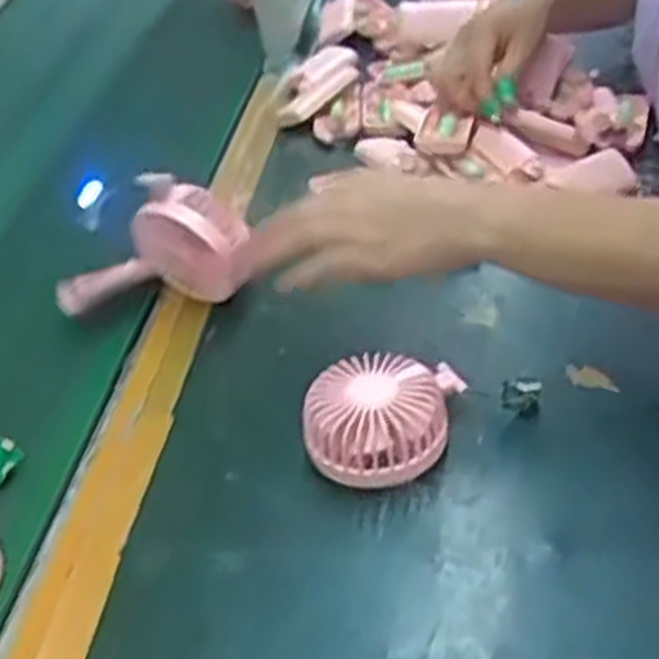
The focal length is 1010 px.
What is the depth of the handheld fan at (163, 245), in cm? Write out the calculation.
Endpoints: (55, 286), (238, 286)
Real span: about 13.7 cm
Apparent span = 238 - 55 = 183 px
Distance = focal length * real span / apparent span = 1010 * 13.7 / 183 = 75.6 cm
